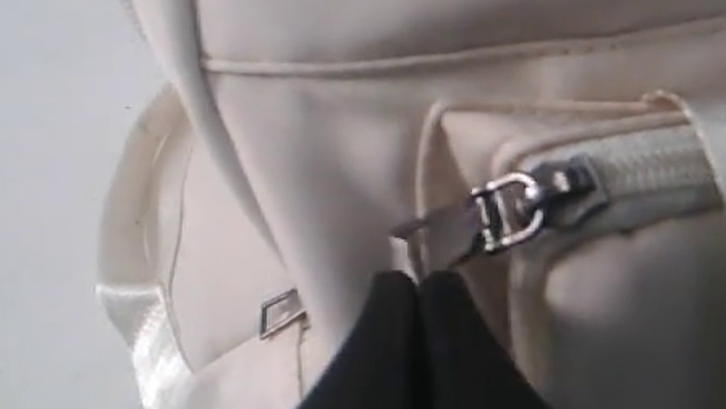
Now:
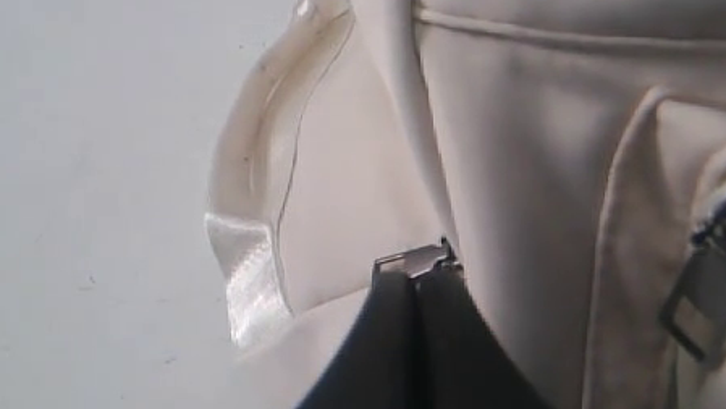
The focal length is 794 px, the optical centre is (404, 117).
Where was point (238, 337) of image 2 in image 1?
[148, 403]
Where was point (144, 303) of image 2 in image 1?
[52, 386]
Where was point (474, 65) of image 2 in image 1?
[268, 106]
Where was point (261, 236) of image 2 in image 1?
[154, 299]
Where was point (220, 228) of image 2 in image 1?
[113, 298]
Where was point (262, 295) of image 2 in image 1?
[163, 357]
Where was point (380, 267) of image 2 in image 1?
[268, 309]
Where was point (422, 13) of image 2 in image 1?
[209, 63]
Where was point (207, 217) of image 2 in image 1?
[99, 289]
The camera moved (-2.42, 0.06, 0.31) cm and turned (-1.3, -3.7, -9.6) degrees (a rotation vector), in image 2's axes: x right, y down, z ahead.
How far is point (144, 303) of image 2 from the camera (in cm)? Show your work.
In image 1: (52, 386)
Lens distortion: small
Corrected for the turn = (52, 386) rotated by (1.3, 3.7, 9.6) degrees = (77, 303)
Shift in x = 77 - 144 = -67 px
Pixels from centre = 77 - 404 = -327 px
Depth = (focal length * move right - pixels from centre * move ahead) / shift = (794 * (-2.42) - (-327) * 0.31) / (-67) = (-1921.48 - (-101.37)) / (-67) = -1820.11 / (-67) = 27.2 cm
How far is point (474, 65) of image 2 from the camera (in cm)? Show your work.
In image 1: (268, 106)
Lens distortion: small
Corrected for the turn = (268, 106) rotated by (1.3, 3.7, 9.6) degrees = (325, 70)
Shift in x = 325 - 474 = -149 px
Pixels from centre = 325 - 404 = -79 px
Depth = (focal length * move right - pixels from centre * move ahead) / shift = (794 * (-2.42) - (-79) * 0.31) / (-149) = (-1921.48 - (-24.49)) / (-149) = -1896.99 / (-149) = 12.7 cm
